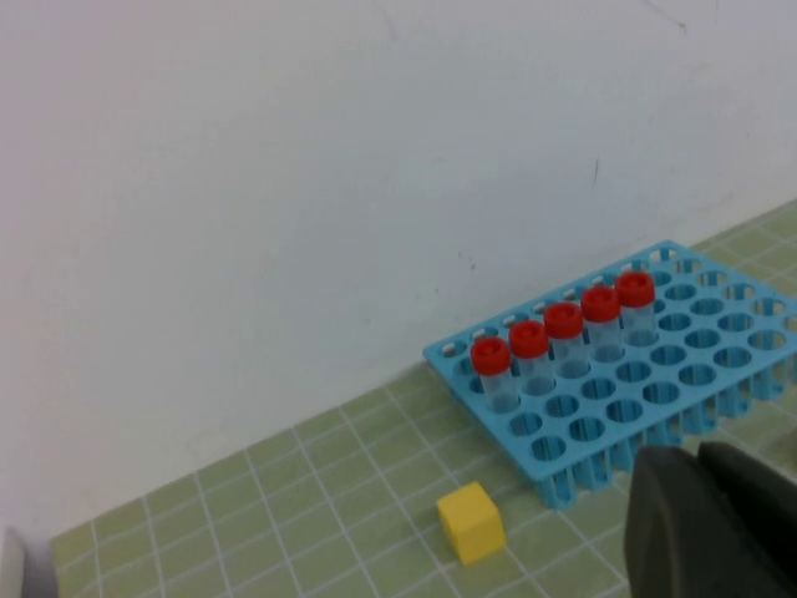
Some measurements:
Question: How wide is the yellow cube from the gripper's point of view?
A: 0.8 in
B: 0.5 in
C: 1.6 in
D: 3.0 in
Answer: C: 1.6 in

Question: Could you tell me the width of the close red cap @ column 527, row 335?
A: 3.6 in
B: 2.0 in
C: 1.1 in
D: 6.5 in
Answer: C: 1.1 in

